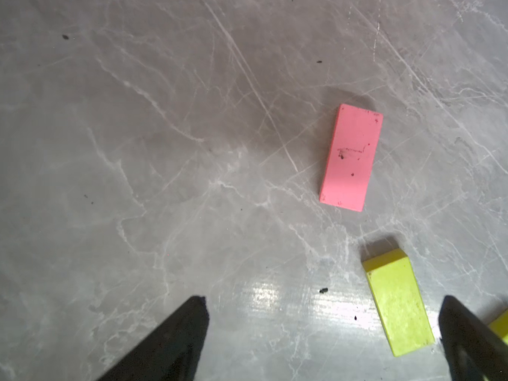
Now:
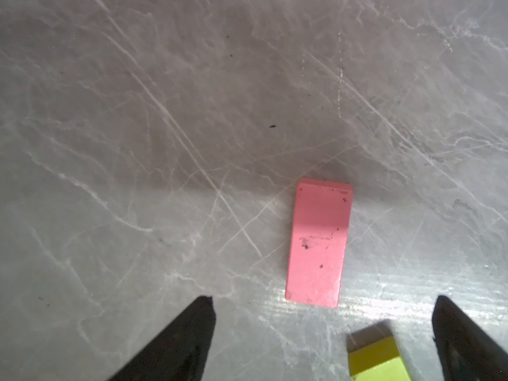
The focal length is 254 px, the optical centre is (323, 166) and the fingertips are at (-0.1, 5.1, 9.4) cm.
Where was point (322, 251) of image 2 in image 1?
[354, 162]
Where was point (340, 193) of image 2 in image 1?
[373, 115]
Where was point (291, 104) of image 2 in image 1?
[336, 46]
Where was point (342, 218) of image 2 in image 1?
[373, 136]
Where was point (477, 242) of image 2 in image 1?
[471, 173]
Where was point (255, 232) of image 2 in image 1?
[294, 149]
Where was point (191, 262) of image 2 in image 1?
[234, 172]
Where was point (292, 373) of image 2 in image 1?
[312, 278]
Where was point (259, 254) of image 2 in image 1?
[296, 169]
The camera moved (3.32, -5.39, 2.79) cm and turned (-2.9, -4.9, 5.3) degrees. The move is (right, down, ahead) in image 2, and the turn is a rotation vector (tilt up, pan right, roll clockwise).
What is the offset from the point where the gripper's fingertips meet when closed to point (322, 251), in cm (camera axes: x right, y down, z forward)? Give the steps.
Same point in image 1: (354, 162)
Lens distortion: small
Without the rotation = (354, 162) rotated by (2.9, 4.9, -5.3) degrees = (375, 145)
Parallax in y = 145 - 251 = -106 px
Pixels from centre = 145 - 166 = -21 px
Depth = (focal length * move down - pixels from centre * move ahead) / parallax = (254 * (-5.39) - (-21) * 2.79) / (-106) = (-1369.06 - (-58.59)) / (-106) = -1310.47 / (-106) = 12.4 cm
Right of the camera ~ 0.0 cm
Down from the camera ~ 3.9 cm
From the fingertips = (right, down, depth) - fingertips = (0.0, 3.9, 12.4) - (-0.1, 5.1, 9.4) = (0.1, -1.2, 3.0) cm
Between the fingers? no
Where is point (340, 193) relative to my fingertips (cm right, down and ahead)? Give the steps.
Same point in image 1: (373, 115)
Lens distortion: small
Without the rotation = (373, 115) rotated by (2.9, 4.9, -5.3) degrees = (391, 95)
Parallax in y = 95 - 193 = -98 px
Pixels from centre = 95 - 166 = -71 px
Depth = (focal length * move down - pixels from centre * move ahead) / parallax = (254 * (-5.39) - (-71) * 2.79) / (-98) = (-1369.06 - (-198.09)) / (-98) = -1170.97 / (-98) = 11.9 cm
Right of the camera = (x - centre x) * depth / focal length = (340 - 323) * 11.9 / 254 = 0.8 cm
Down from the camera = (y - centre y) * depth / focal length = (193 - 166) * 11.9 / 254 = 1.3 cm
From the fingertips = (right, down, depth) - fingertips = (0.8, 1.3, 11.9) - (-0.1, 5.1, 9.4) = (0.9, -3.8, 2.5) cm
Between the fingers? no
